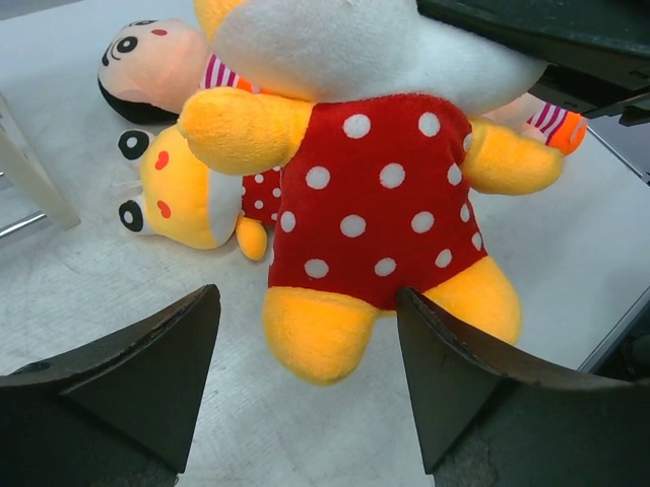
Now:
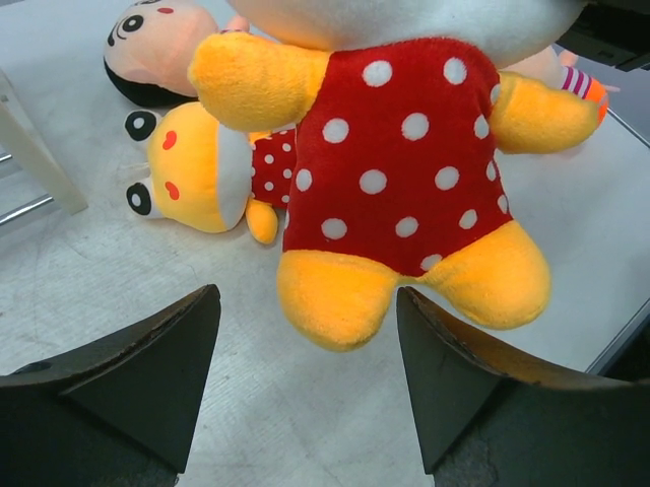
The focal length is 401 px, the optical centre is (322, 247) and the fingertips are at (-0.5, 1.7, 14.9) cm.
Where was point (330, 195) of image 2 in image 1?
[313, 237]
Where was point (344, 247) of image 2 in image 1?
[326, 285]
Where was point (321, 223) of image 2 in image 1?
[304, 263]
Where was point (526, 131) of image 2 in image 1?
[497, 175]
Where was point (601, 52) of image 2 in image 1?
[566, 102]
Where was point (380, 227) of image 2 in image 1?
[360, 267]
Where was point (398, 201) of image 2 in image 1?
[377, 243]
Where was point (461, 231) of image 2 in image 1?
[437, 269]
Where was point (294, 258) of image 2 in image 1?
[278, 294]
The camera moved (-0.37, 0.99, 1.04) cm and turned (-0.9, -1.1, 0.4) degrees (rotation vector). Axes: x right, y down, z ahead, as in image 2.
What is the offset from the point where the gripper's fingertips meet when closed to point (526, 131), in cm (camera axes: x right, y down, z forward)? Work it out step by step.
Match in image 1: (497, 175)
Lens distortion: small
With the camera's turn undone = (497, 175) rotated by (0.9, 1.1, -0.4) degrees = (506, 167)
Disparity in y = 167 - 131 = 36 px
Pixels from centre = 167 - 247 = -80 px
Depth = (focal length × move down - pixels from centre × move ahead) / disparity = (401 × 0.99 - (-80) × 1.04) / 36 = (396.99 - (-83.2)) / 36 = 480.19 / 36 = 13.3 cm
Right of the camera = (x - centre x) × depth / focal length = (526 - 322) × 13.3 / 401 = 6.8 cm
Down from the camera = (y - centre y) × depth / focal length = (131 - 247) × 13.3 / 401 = -3.8 cm
From the fingertips = (right, down, depth) - fingertips = (6.8, -3.8, 13.3) - (-0.5, 1.7, 14.9) = (7.3, -5.5, -1.6) cm
Between the fingers? no
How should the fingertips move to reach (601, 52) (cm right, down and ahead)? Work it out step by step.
Match in image 1: (566, 102)
Lens distortion: small
With the camera's turn undone = (566, 102) rotated by (0.9, 1.1, -0.4) degrees = (577, 91)
Disparity in y = 91 - 52 = 39 px
Pixels from centre = 91 - 247 = -156 px
Depth = (focal length × move down - pixels from centre × move ahead) / disparity = (401 × 0.99 - (-156) × 1.04) / 39 = (396.99 - (-162.24)) / 39 = 559.23 / 39 = 14.3 cm
Right of the camera ≈ 10.1 cm
Down from the camera ≈ -7.1 cm
From the fingertips = (right, down, depth) - fingertips = (10.1, -7.1, 14.3) - (-0.5, 1.7, 14.9) = (10.6, -8.8, -0.6) cm
Between the fingers? no
